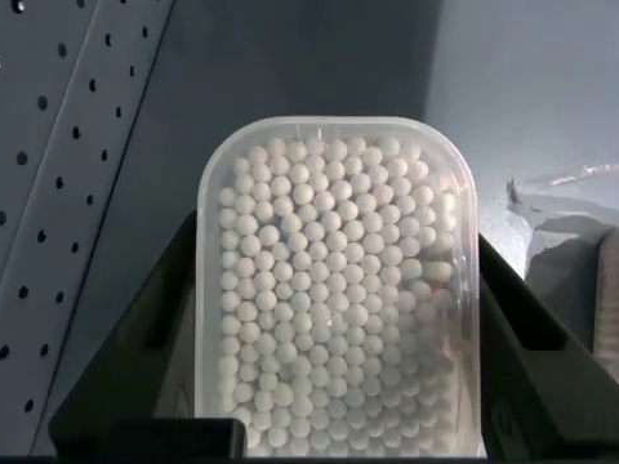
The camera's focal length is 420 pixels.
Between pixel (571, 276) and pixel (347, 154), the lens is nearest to pixel (347, 154).
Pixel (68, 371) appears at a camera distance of 19 centimetres.
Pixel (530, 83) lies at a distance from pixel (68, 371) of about 27 centimetres.
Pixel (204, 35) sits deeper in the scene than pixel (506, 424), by 16 centimetres.
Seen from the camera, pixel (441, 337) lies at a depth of 10 centimetres.
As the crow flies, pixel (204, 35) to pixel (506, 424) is 25 centimetres.
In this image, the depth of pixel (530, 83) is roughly 23 centimetres.
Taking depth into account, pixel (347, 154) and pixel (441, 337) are 5 centimetres apart.
